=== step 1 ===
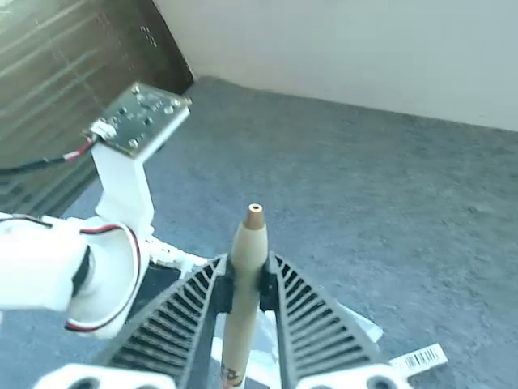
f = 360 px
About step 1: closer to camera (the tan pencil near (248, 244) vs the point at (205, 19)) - The tan pencil near (248, 244).
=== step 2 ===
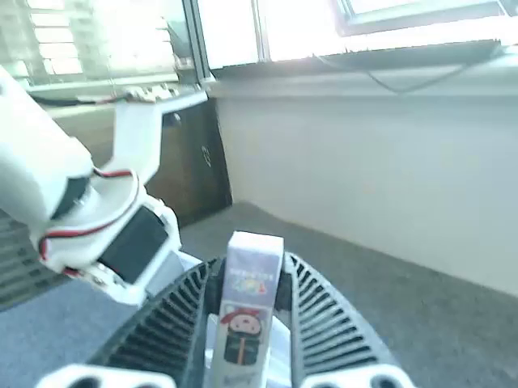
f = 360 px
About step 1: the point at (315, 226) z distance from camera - 45.0 cm.
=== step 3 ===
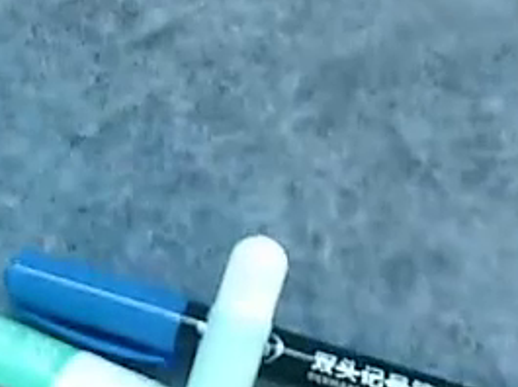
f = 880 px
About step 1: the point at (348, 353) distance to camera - 8.4 cm.
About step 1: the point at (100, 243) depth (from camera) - 17.6 cm.
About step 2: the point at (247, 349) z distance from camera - 11.7 cm.
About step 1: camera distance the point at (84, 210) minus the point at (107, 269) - 43.6 cm.
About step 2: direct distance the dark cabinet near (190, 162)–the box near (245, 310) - 65.7 cm.
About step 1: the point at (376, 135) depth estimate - 51.5 cm.
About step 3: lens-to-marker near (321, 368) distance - 17.2 cm.
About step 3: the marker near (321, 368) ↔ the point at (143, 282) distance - 4.3 cm.
